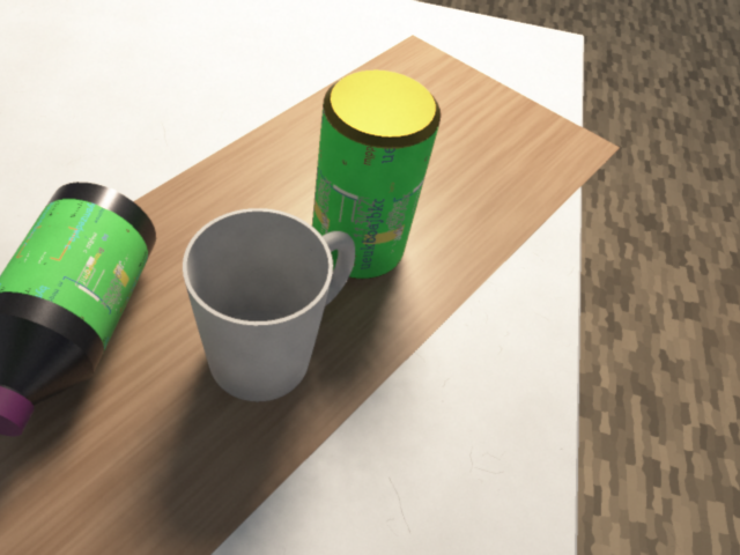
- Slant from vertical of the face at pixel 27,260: 71 degrees
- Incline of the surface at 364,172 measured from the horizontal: 90 degrees
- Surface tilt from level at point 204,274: 86 degrees
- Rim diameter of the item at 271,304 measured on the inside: 7.0 cm
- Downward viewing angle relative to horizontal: 51 degrees
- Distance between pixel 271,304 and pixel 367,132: 12.4 cm
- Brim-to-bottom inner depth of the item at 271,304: 8.4 cm
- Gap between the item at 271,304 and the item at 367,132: 1.8 cm
